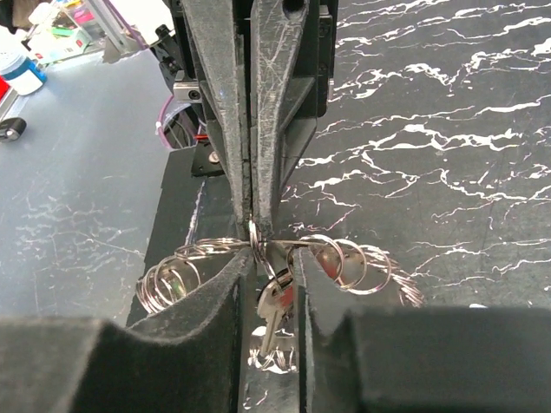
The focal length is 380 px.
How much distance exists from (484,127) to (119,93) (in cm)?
58.2

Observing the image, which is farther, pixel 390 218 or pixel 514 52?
pixel 514 52

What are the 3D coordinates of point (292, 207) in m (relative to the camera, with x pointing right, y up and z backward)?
(0.019, -0.002, -0.409)

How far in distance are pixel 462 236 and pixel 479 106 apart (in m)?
0.168

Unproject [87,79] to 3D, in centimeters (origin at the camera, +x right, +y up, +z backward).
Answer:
(-36.4, 24.6, -74.4)

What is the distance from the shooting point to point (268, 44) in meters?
0.131

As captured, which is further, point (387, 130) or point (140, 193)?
point (140, 193)

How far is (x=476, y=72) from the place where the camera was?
43.7 cm

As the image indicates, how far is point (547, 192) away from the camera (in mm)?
328

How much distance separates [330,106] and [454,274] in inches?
10.41

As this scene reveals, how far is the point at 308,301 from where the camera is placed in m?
0.087

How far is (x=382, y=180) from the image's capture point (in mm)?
392

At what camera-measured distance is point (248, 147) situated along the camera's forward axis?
135 millimetres

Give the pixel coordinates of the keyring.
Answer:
(176, 280)

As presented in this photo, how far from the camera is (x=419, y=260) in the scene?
331 mm

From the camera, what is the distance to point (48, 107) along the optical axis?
2.391 ft

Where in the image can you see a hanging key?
[273, 301]

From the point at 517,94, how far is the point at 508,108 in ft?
0.078

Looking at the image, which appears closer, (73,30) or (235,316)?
(235,316)
